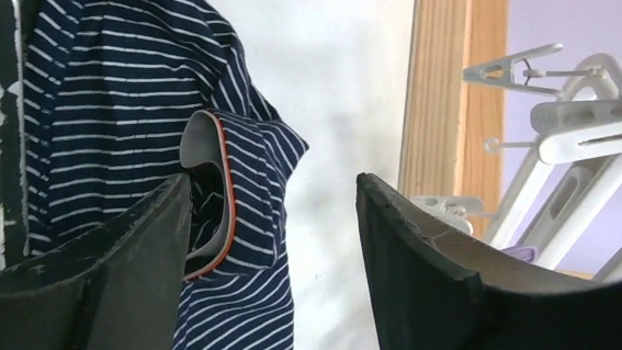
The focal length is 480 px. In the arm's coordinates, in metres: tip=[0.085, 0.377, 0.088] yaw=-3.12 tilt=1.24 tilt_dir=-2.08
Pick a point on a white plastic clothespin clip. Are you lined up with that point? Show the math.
White plastic clothespin clip: at (490, 74)
Going straight down, the gripper lands at: (112, 176)
Error right in the image ≈ 0.175 m
Error up in the image ≈ 0.056 m
Image right, in the arm's axes = (cos(yaw), sin(yaw)) = (cos(-3.12), sin(-3.12)) = (-1.000, -0.022)
Image up, in the arm's axes = (-sin(yaw), cos(yaw)) = (0.022, -1.000)
Move = error right · image right + error up · image up = 0.175 · (-1.000, -0.022) + 0.056 · (0.022, -1.000) = (-0.174, -0.060) m
New position = tip + move = (0.085, 0.377) + (-0.174, -0.060) = (-0.089, 0.317) m
Distance to move = √((-0.174)² + (-0.060)²) = 0.184 m
Lined up (within 0.02 m)? 0.184 ≥ 0.02, so no
